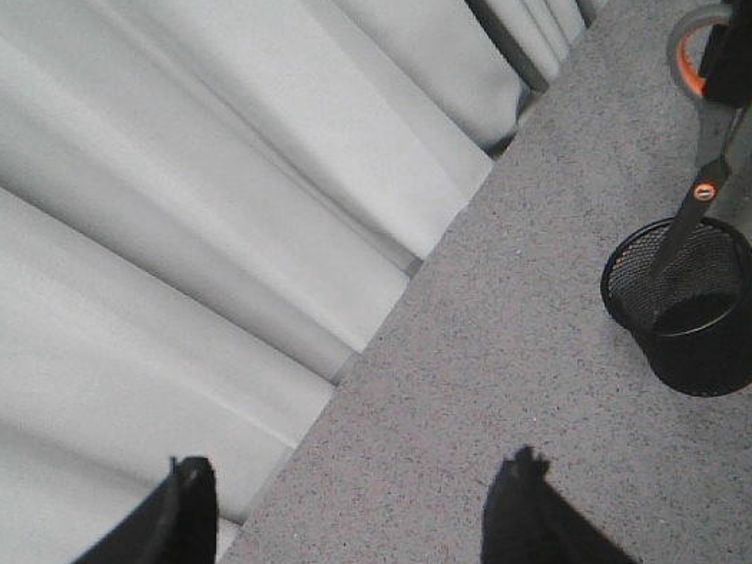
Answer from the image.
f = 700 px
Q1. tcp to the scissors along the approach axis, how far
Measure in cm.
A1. 27.1 centimetres

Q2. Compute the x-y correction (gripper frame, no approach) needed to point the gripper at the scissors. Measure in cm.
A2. right by 19.8 centimetres, up by 3.2 centimetres

